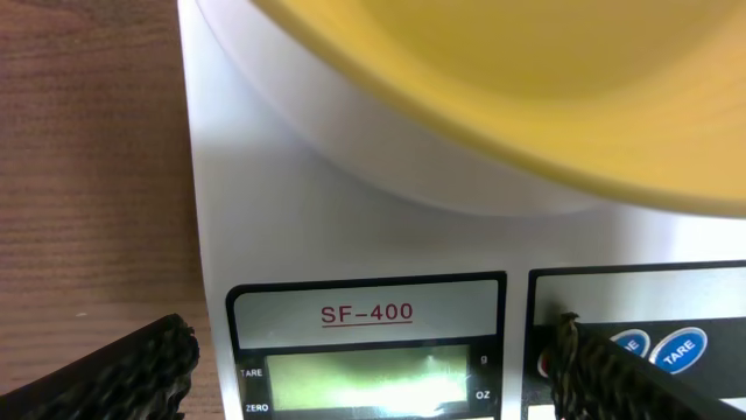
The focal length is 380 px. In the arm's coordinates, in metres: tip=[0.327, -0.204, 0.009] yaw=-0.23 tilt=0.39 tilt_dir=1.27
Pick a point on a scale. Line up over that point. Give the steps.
Scale: pixel (387, 299)
Where the gripper would land: (372, 344)
Offset right in the picture ≈ 0.003 m
Offset up in the picture ≈ 0.013 m
Picture right, in the arm's axes = (cos(yaw), sin(yaw)) = (cos(-0.23), sin(-0.23)) = (0.974, -0.228)
Picture up, in the arm's axes = (-sin(yaw), cos(yaw)) = (0.228, 0.974)
Move = offset right × picture right + offset up × picture up = 0.003 × (0.974, -0.228) + 0.013 × (0.228, 0.974) = (0.006, 0.012) m
New position = tip + move = (0.327, -0.204) + (0.006, 0.012) = (0.333, -0.192) m
Distance to move = √(0.006² + 0.012²) = 0.013 m
Lined up before the move (within 0.02 m)? 0.013 < 0.02, so yes
